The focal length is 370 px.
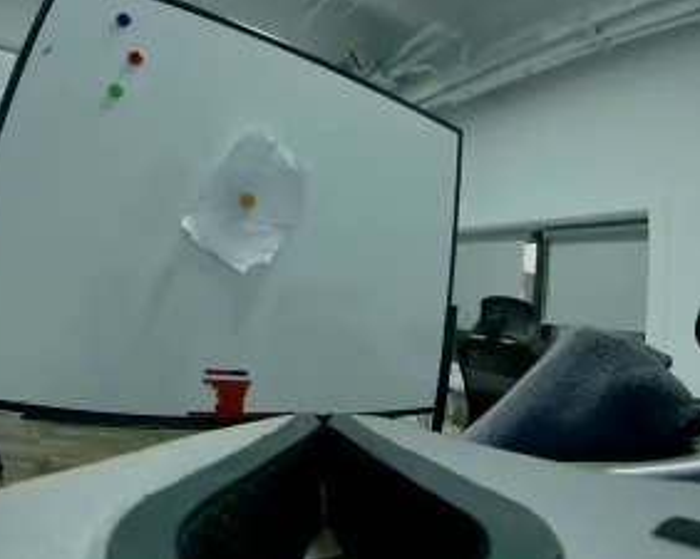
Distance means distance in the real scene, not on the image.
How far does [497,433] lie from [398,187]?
37.10 inches

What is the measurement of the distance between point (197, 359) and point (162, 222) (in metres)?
0.29

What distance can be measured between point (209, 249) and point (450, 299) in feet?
2.41

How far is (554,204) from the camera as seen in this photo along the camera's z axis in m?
2.28

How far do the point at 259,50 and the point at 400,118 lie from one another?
1.464 ft

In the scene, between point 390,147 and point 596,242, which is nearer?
point 390,147

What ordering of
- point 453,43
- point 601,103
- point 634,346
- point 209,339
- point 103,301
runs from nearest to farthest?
1. point 634,346
2. point 103,301
3. point 209,339
4. point 601,103
5. point 453,43

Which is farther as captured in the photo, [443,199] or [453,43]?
[453,43]

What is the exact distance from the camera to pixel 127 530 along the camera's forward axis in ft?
0.18

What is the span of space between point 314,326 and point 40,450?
6.367 ft

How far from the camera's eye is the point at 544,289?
244.3 cm

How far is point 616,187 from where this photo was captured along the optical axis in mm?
1945

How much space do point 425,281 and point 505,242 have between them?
1877 millimetres

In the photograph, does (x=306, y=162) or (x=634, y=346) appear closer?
(x=634, y=346)

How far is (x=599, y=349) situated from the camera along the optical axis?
0.12 meters

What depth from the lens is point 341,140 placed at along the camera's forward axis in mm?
906

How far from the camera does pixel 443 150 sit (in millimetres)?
1122

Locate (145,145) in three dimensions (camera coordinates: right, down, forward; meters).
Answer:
(-0.405, -0.262, 0.647)

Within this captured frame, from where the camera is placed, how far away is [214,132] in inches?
28.58

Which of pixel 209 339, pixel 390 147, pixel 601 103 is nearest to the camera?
pixel 209 339

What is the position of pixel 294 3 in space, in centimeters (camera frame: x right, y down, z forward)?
(-44.2, -231.8, 263.8)

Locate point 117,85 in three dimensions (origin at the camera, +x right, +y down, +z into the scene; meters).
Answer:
(-0.459, -0.380, 0.602)

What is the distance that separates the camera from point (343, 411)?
0.93 m
